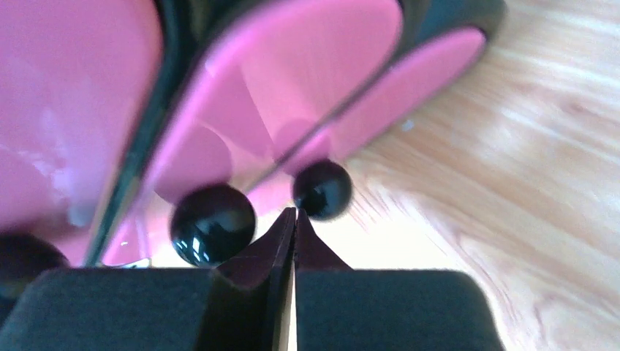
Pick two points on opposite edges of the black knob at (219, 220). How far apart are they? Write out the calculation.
Real size ≈ 3.0 cm
Endpoints: (173, 244), (251, 205)
Apparent size = sqrt((251 - 173)^2 + (244 - 205)^2) = 87 px
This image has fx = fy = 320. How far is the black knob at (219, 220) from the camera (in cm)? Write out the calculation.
Distance = focal length * real size / apparent size = 320 * 3.0 / 87 = 11.0 cm
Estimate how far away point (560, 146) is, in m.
0.112
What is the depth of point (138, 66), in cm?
5.4
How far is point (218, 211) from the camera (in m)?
0.106
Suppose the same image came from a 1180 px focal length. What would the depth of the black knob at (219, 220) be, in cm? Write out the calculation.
Distance = focal length * real size / apparent size = 1180 * 3.0 / 87 = 40.7 cm
